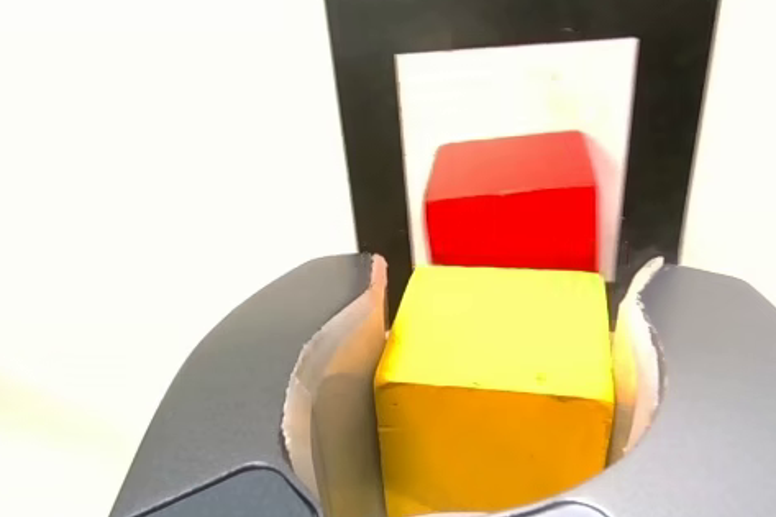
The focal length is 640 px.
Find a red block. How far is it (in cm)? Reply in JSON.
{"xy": [511, 204], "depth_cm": 14.5}
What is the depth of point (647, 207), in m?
0.182
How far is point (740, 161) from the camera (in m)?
0.171
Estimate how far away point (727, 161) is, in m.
0.172
